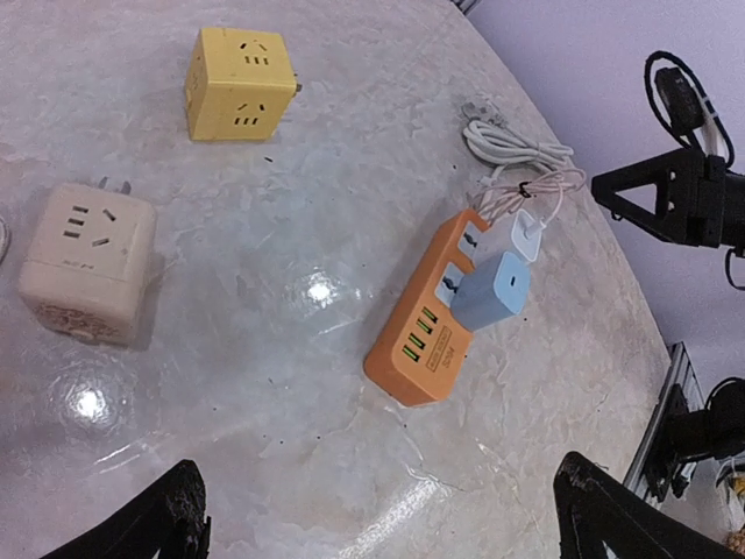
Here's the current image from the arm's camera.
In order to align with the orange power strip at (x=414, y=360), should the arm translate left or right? right
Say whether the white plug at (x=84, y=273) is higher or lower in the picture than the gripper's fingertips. higher
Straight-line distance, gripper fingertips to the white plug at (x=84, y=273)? 140 millimeters
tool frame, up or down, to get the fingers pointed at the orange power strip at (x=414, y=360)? down
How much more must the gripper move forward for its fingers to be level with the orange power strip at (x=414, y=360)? 134 millimeters
